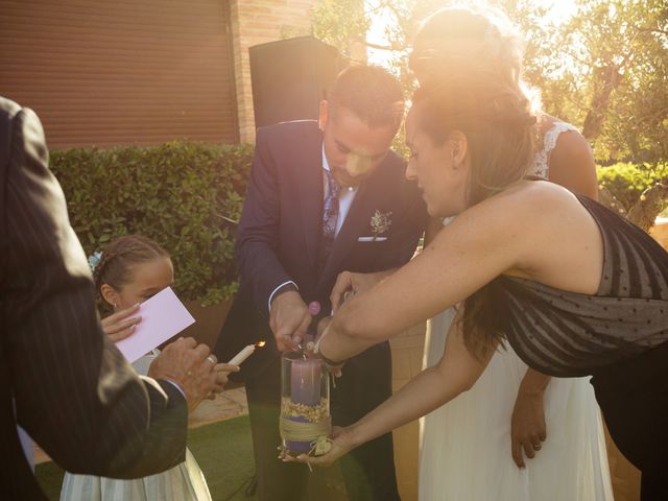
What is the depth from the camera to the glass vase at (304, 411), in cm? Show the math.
Opposite edges: (304, 352), (303, 454)
Real size across the view ≈ 35.2 cm
Apparent size = sqrt((304 - 303)^2 + (454 - 352)^2) = 102 px
Focal length ≈ 670 px
Distance from the camera = focal length * real size / apparent size = 670 * 35.2 / 102 = 231.2 cm
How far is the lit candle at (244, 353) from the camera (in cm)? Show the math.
Opposite edges: (231, 365), (262, 340)
Real size across the view ≈ 12.8 cm
Apparent size = sqrt((262 - 231)^2 + (365 - 340)^2) = 40 px
Distance from the camera = focal length * real size / apparent size = 670 * 12.8 / 40 = 214.4 cm
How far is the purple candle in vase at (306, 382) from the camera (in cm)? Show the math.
Opposite edges: (308, 359), (308, 406)
Real size across the view ≈ 16.2 cm
Apparent size = 406 - 359 = 47 px
Distance from the camera = focal length * real size / apparent size = 670 * 16.2 / 47 = 230.9 cm
